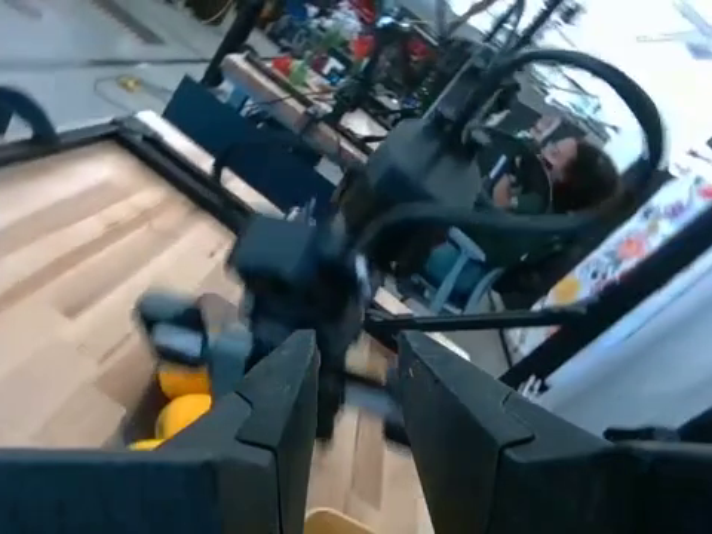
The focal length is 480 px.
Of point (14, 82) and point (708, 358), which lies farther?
point (708, 358)

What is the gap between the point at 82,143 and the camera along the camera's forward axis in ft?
2.038

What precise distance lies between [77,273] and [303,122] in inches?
52.09

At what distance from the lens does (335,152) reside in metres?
1.687

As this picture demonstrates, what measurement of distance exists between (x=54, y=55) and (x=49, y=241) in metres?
3.043

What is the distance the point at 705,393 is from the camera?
2.560 m

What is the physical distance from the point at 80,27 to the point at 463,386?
4191mm

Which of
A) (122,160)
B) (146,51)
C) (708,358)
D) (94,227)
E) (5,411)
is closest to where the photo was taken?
(5,411)

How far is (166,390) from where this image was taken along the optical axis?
15.88 inches

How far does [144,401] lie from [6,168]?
318 millimetres

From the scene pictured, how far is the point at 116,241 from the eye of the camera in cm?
53.4

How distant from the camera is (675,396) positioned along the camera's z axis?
267.7cm

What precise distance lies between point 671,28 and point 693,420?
327.3 centimetres

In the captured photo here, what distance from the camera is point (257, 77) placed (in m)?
1.658

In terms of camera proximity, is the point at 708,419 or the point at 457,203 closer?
the point at 457,203

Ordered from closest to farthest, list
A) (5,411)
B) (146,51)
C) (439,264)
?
(5,411) → (439,264) → (146,51)

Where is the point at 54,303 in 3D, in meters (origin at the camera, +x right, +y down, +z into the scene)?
(-0.276, 0.033, 0.417)

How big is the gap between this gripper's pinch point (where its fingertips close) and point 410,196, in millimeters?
167

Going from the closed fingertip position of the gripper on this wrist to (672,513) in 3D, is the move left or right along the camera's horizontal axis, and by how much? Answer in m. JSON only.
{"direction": "right", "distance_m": 0.023}

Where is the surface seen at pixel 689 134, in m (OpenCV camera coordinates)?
(2.743, -1.097, 4.170)

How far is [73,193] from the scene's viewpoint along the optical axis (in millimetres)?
543

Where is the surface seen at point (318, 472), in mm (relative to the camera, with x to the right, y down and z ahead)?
(-39, 207, 480)

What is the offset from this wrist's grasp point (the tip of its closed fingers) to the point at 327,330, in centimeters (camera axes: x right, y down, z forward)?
(-1.8, 1.4, 15.1)

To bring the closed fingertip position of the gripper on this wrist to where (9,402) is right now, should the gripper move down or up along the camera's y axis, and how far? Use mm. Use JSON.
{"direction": "down", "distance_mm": 80}

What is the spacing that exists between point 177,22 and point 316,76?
3.861m

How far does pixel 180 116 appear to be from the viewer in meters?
1.667

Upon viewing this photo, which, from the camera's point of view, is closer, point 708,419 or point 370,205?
point 370,205
